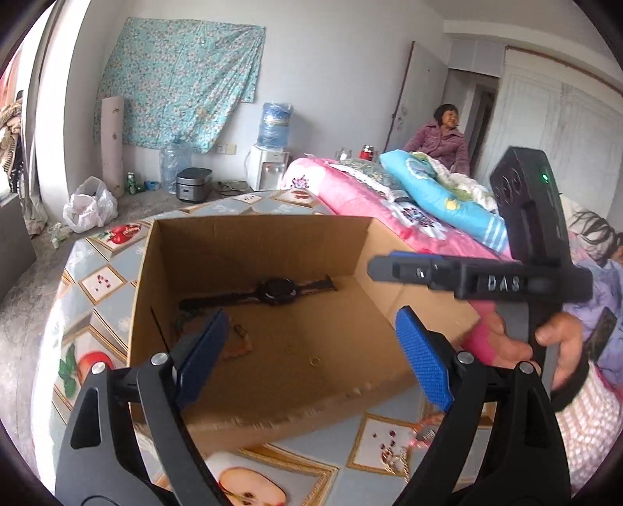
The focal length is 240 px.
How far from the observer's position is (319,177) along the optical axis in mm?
785

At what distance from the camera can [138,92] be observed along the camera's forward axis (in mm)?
1183

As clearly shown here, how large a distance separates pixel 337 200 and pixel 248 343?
0.523 metres

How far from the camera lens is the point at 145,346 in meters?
0.132

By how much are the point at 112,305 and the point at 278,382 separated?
0.243 m

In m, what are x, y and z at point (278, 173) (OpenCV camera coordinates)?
(-0.296, -0.639, 1.944)

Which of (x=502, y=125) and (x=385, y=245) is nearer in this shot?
(x=385, y=245)

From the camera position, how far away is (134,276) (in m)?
0.285

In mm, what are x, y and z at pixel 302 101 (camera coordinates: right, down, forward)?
(-106, -1321, 1865)

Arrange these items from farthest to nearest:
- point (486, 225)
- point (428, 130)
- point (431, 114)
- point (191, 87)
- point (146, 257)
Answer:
point (431, 114) → point (428, 130) → point (191, 87) → point (486, 225) → point (146, 257)

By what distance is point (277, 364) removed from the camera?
0.246m

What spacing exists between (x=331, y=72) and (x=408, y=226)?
6.556ft

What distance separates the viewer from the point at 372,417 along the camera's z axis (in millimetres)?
209

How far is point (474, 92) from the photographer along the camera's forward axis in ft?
8.113

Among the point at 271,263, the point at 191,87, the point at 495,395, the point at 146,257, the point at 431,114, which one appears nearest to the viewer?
the point at 495,395

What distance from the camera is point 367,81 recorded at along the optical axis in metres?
1.973

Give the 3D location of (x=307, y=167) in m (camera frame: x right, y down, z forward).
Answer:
(-0.023, -0.300, 0.849)

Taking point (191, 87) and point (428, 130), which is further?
point (428, 130)

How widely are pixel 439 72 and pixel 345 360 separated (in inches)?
136.64

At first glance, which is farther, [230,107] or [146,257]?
[230,107]

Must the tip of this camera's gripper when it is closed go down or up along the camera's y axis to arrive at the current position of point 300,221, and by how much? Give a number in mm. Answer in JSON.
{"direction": "up", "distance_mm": 72}

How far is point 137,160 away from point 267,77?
129.2 centimetres

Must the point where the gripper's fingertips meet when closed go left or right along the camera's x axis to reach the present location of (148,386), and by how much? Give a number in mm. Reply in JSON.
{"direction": "left", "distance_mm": 53}

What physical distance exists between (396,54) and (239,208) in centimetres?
268.8

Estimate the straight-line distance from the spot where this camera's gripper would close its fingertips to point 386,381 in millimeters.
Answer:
72

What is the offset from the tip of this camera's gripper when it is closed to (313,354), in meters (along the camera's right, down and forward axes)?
(-0.001, 0.091, 0.138)

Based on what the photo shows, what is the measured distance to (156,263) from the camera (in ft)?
0.711
